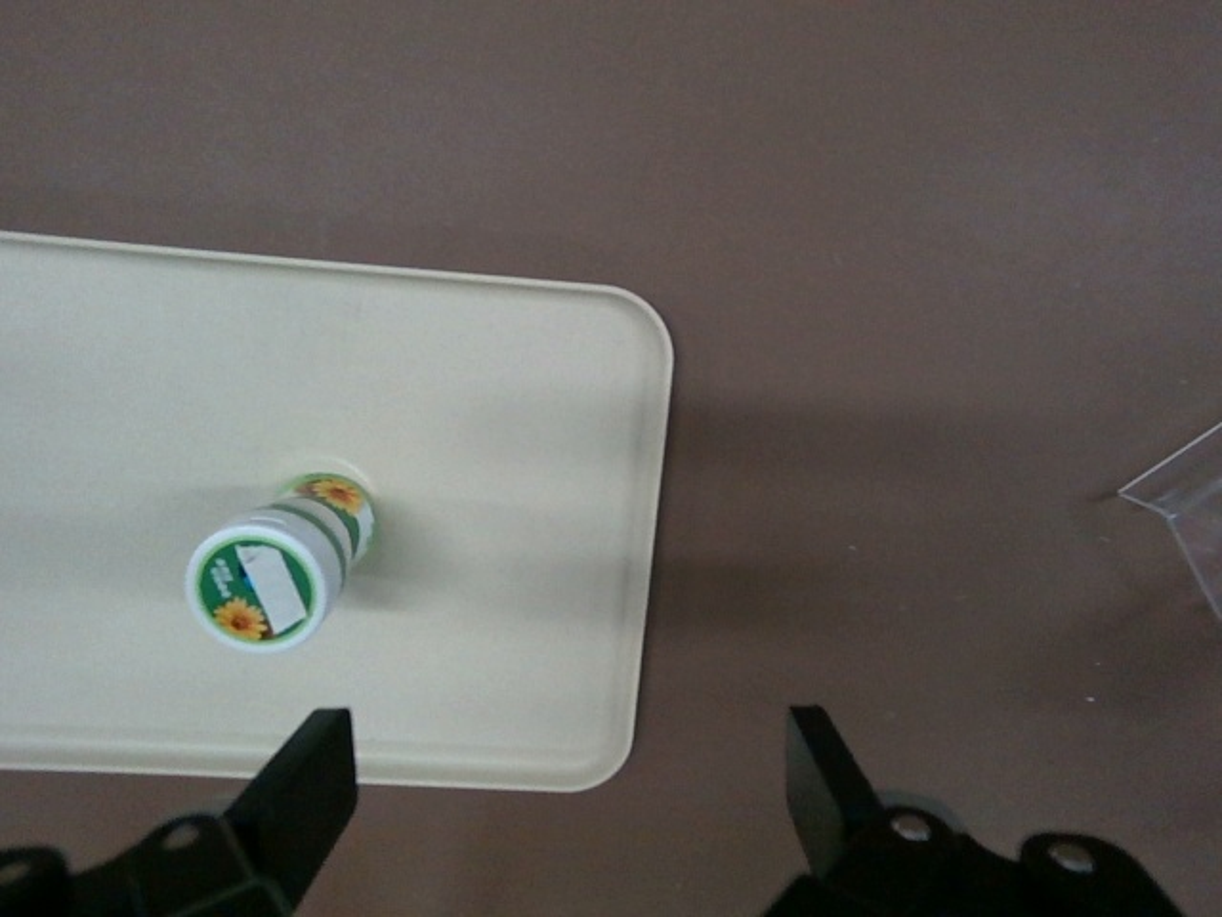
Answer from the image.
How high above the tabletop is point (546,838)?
Its height is 0mm.
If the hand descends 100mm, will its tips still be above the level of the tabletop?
yes
